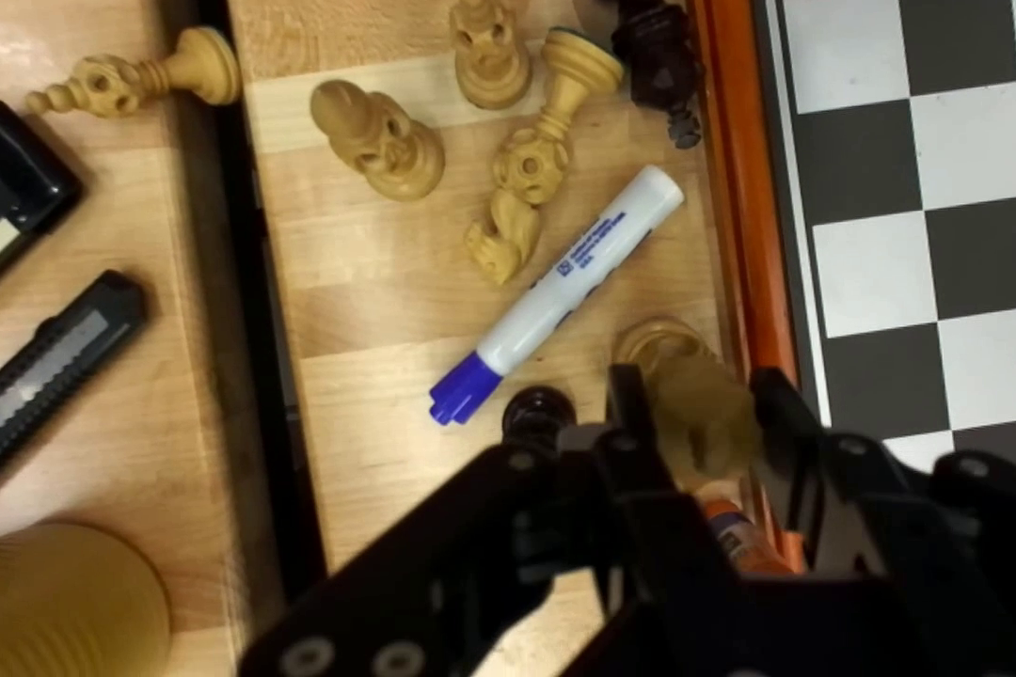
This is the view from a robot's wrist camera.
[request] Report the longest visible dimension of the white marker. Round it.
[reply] The overall length of the white marker works out to 5 inches.
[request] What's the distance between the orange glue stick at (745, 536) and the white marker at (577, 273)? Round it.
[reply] The orange glue stick and the white marker sit about 4 inches from each other.
